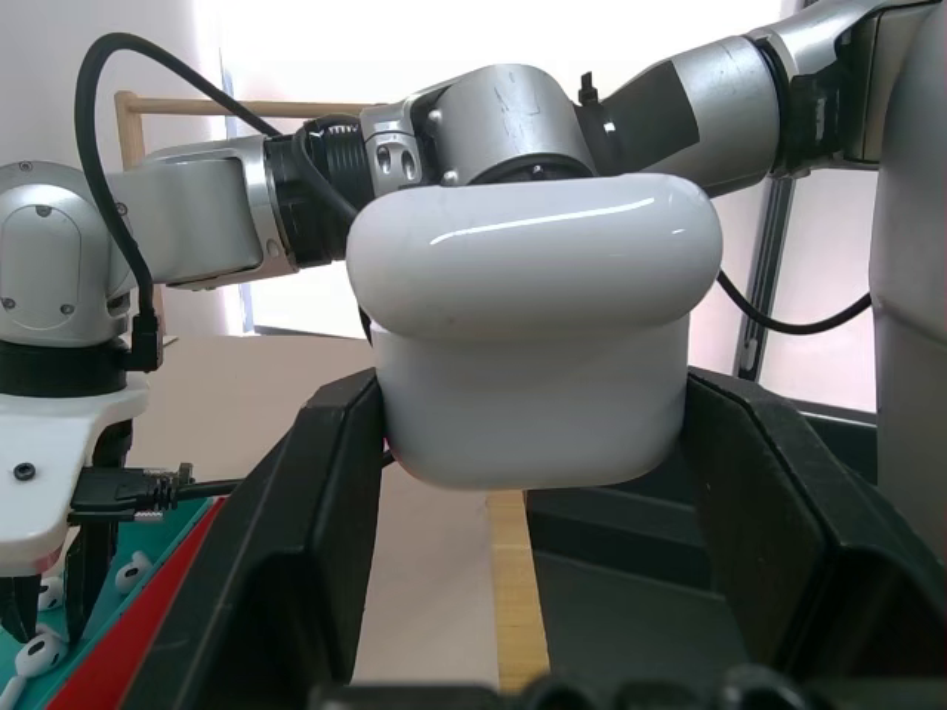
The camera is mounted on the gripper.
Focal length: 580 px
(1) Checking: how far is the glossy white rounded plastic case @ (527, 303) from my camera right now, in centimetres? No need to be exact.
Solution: About 8cm
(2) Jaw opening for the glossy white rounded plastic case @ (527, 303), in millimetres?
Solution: About 48mm
